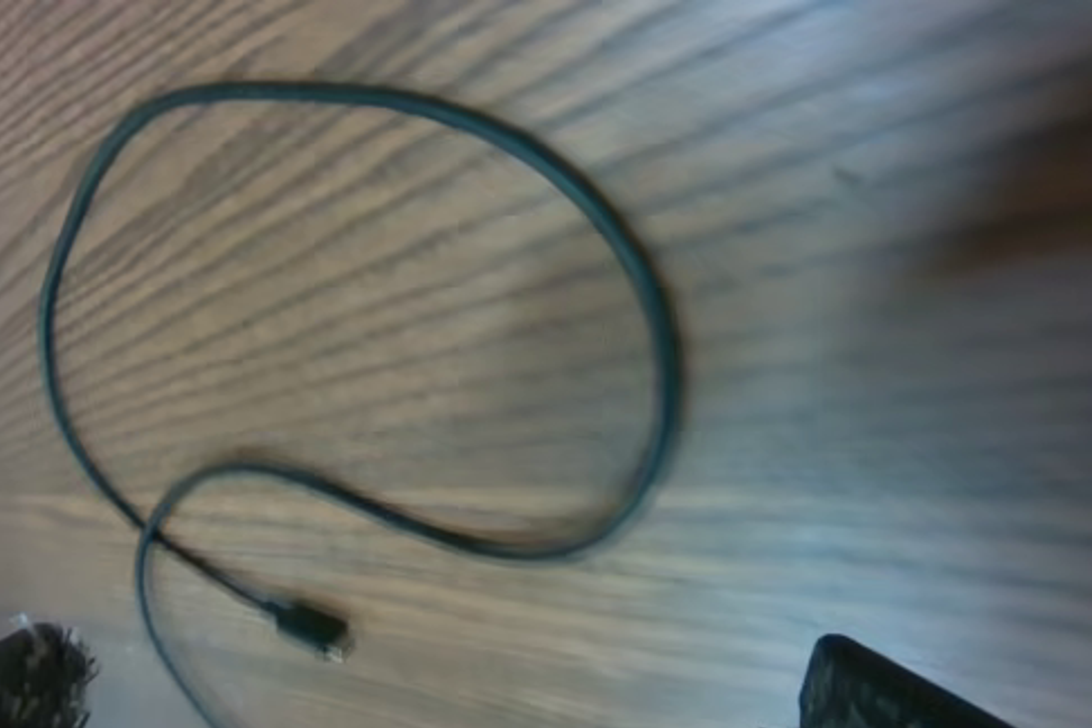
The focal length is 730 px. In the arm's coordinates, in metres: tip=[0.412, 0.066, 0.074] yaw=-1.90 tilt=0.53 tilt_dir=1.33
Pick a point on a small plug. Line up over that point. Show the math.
Small plug: at (306, 621)
Where the gripper would land: (645, 413)
Error right in the image ~ -0.105 m
Error up in the image ~ -0.110 m
Image right, in the arm's axes = (cos(yaw), sin(yaw)) = (cos(-1.90), sin(-1.90)) = (-0.323, -0.946)
Image up, in the arm's axes = (-sin(yaw), cos(yaw)) = (0.946, -0.323)
Move = error right * image right + error up * image up = -0.105 * (-0.323, -0.946) + (-0.110) * (0.946, -0.323) = (-0.070, 0.135) m
Target = tip + move = (0.412, 0.066) + (-0.070, 0.135) = (0.342, 0.201) m
Length of the move = sqrt((-0.070)**2 + 0.135**2) = 0.152 m
Already lined up (within 0.02 m)? 0.152 >= 0.02, so no
